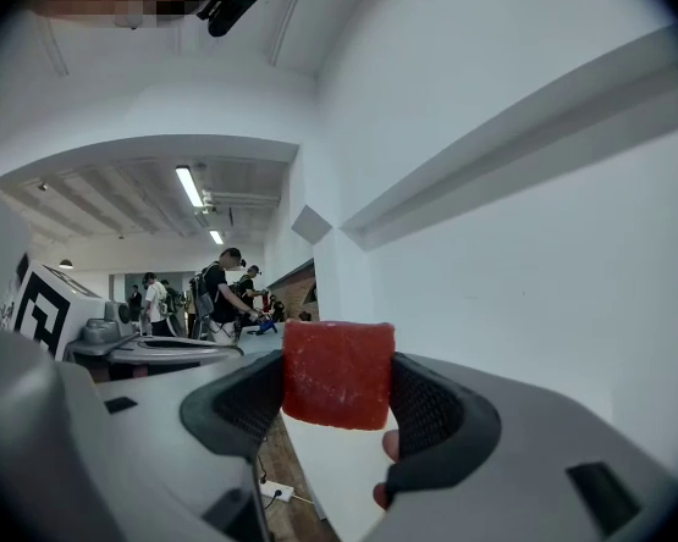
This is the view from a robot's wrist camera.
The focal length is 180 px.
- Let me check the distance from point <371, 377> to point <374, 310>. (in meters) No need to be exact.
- About 0.98 m
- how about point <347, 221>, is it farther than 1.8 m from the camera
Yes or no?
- No
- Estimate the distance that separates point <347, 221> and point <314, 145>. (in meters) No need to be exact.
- About 0.63 m
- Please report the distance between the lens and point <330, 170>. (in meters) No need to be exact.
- About 1.09 m
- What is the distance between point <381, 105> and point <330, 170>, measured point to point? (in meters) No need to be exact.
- About 0.54 m
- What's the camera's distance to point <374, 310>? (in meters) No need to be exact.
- About 1.04 m
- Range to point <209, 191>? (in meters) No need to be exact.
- About 2.64 m
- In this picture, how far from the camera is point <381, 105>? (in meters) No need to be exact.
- About 0.61 m
